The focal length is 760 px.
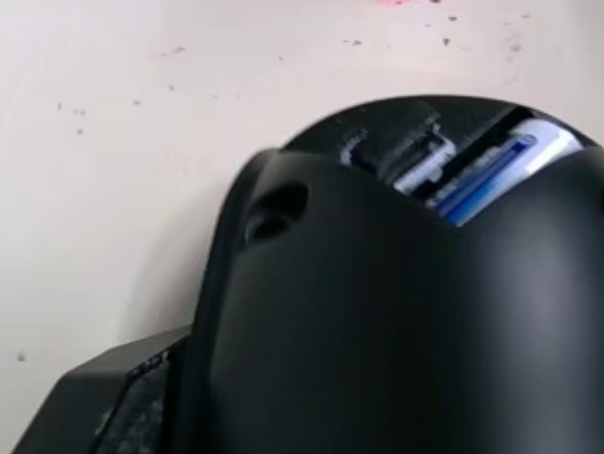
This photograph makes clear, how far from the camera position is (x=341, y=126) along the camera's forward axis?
0.348ft

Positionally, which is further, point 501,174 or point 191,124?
point 191,124

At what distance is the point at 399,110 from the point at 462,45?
43 millimetres

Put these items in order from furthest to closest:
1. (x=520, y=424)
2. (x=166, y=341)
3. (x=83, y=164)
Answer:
1. (x=83, y=164)
2. (x=166, y=341)
3. (x=520, y=424)

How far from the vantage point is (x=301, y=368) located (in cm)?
7.5

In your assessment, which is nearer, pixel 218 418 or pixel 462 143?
pixel 218 418

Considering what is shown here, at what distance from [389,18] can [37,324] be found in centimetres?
8.5

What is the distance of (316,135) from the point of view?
105 millimetres

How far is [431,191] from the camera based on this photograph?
0.092 meters

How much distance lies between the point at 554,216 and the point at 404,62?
63 millimetres

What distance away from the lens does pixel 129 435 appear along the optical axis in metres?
0.073

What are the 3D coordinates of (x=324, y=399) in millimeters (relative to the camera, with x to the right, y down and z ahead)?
(2, 17, 72)

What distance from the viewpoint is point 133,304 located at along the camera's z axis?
0.371 ft

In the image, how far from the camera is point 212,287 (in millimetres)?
91

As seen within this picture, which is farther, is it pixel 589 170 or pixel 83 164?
pixel 83 164

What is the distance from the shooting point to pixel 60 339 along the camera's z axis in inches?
4.37

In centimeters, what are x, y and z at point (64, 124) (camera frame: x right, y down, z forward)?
(-4.1, -1.8, 13.9)

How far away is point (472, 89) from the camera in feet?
0.442

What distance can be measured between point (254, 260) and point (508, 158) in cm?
3.5

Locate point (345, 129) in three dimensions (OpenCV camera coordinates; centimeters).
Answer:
(0.6, -1.3, 10.6)

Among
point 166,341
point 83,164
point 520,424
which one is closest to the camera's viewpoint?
point 520,424

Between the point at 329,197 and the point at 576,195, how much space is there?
30mm
